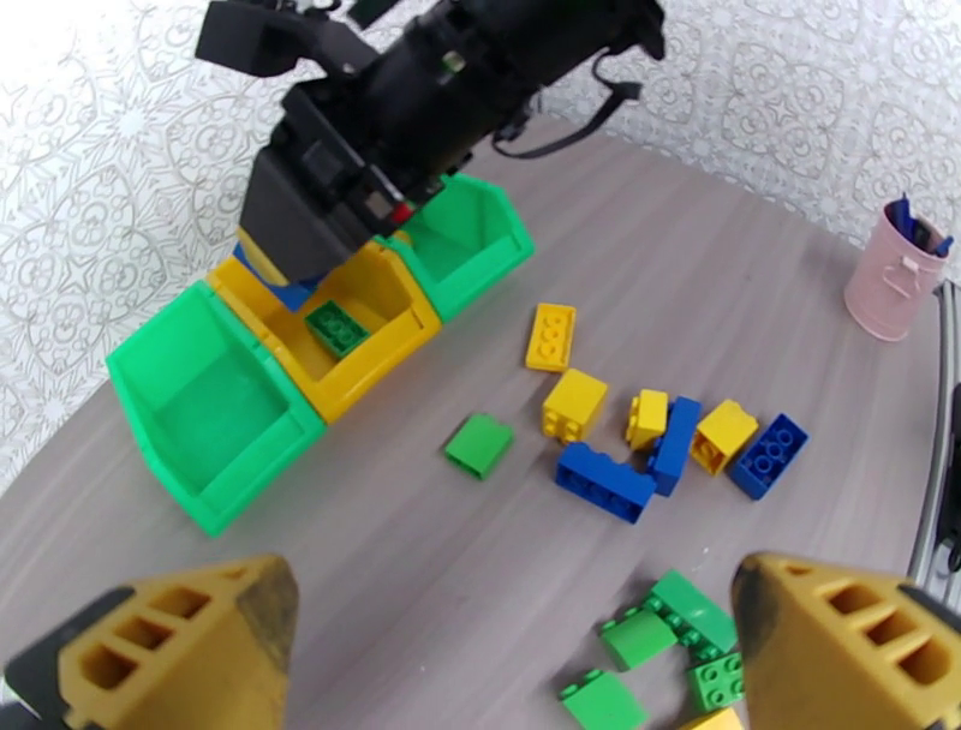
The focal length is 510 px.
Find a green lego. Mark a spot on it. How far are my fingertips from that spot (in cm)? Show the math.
Where the fingertips would meet: at (514, 594), depth ≈ 9.0 cm
Green lego: at (482, 440), depth ≈ 34.4 cm
Ahead = object depth - fingertip depth = 34.4 - 9.0 = 25.4 cm
Right of the fingertips ≈ -1.6 cm
Down from the fingertips ≈ 1.5 cm
Straight-line distance = √(ahead² + right² + down²) = √(25.4² + (-1.6)² + 1.5²) = 25.5 cm
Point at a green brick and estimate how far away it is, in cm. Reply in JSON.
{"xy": [638, 636], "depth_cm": 23.9}
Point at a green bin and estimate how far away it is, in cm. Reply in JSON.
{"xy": [218, 417], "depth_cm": 37.4}
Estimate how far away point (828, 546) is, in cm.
28.2
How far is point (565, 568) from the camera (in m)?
0.29
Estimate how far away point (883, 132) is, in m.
0.44
